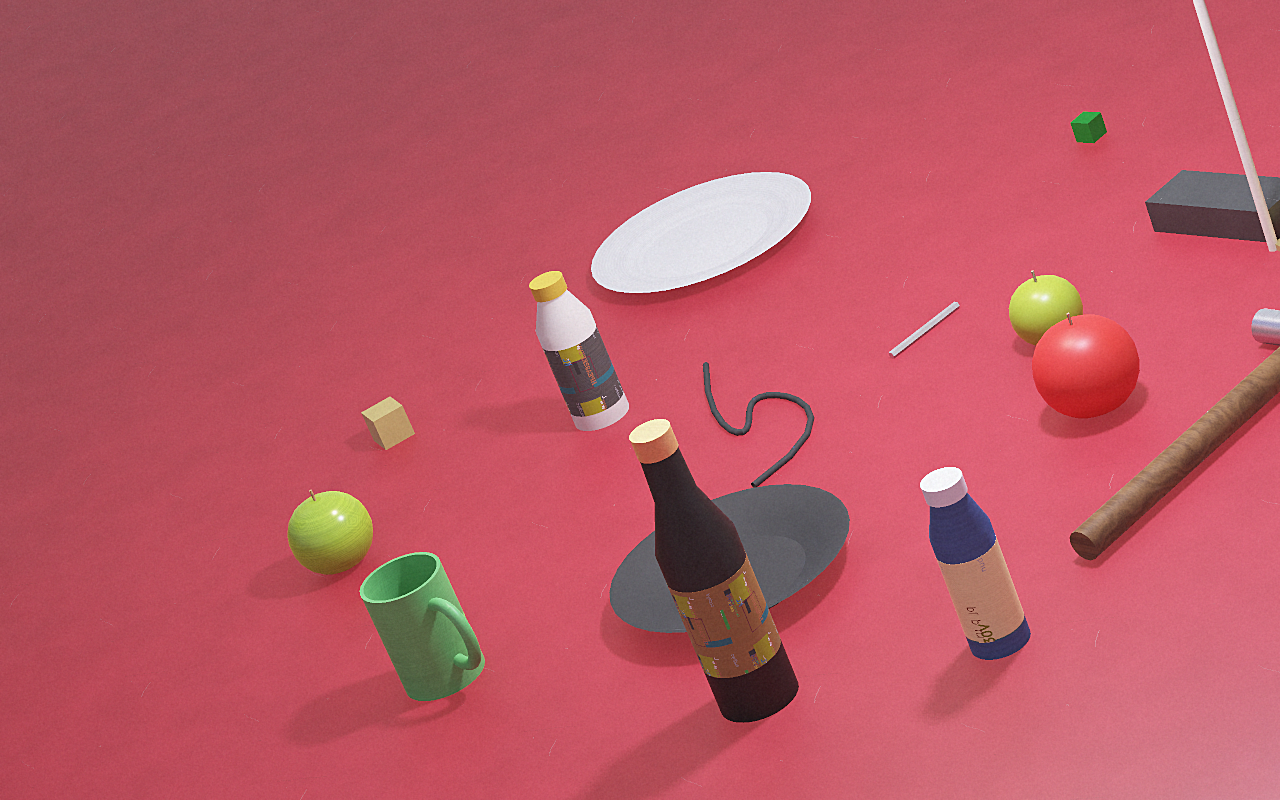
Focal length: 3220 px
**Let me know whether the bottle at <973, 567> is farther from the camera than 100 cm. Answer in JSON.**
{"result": true}

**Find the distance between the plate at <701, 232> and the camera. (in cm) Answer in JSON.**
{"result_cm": 306}

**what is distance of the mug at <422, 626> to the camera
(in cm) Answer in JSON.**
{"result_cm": 246}

